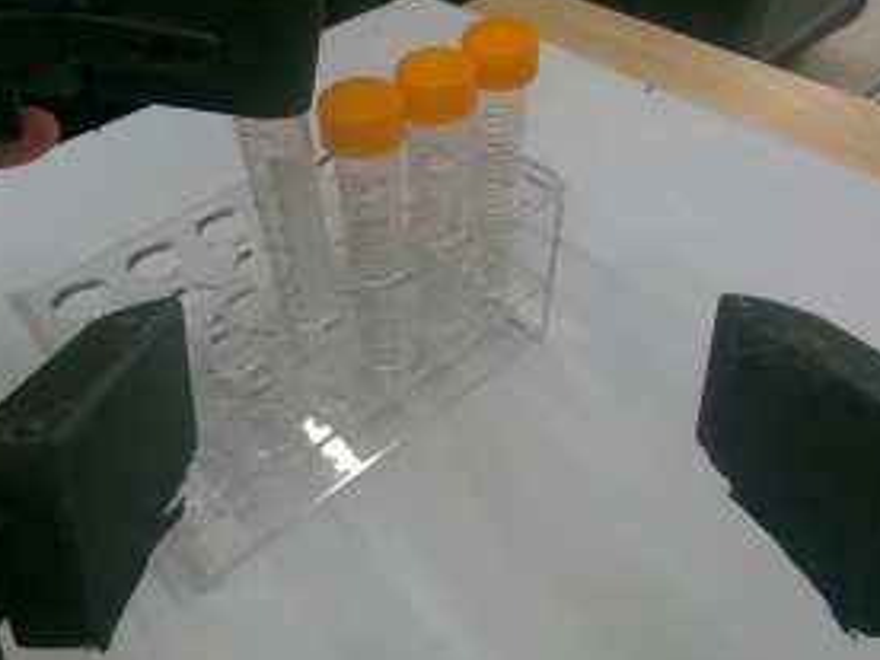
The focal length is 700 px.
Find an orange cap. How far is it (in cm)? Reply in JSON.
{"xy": [498, 39], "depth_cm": 17.9}
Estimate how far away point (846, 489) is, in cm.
6.6
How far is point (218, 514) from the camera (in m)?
0.20
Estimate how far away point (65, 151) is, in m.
0.38
